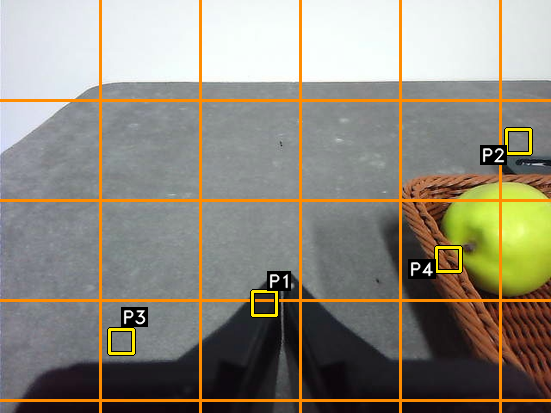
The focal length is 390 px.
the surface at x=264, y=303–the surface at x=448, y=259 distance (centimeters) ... 15.0
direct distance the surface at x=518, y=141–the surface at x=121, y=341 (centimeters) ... 51.9
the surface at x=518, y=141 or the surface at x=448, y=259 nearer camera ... surface at x=448, y=259
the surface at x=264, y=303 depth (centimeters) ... 10.6
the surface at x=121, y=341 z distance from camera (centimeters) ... 25.3
